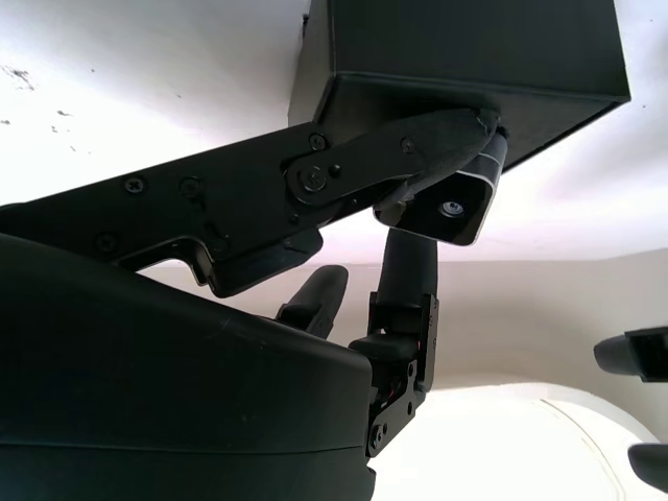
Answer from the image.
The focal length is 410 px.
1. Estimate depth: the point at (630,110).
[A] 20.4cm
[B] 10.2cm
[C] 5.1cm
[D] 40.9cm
A
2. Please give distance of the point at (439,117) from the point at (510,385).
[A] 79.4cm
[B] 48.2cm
A
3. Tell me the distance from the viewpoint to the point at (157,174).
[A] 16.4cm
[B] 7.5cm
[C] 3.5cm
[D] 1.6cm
B
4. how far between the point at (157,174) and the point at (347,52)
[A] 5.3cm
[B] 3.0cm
A
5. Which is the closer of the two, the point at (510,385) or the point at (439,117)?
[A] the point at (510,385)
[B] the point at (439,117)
B
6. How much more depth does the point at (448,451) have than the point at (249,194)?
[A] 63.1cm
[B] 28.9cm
A
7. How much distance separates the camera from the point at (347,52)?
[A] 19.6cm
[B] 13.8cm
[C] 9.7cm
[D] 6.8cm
C
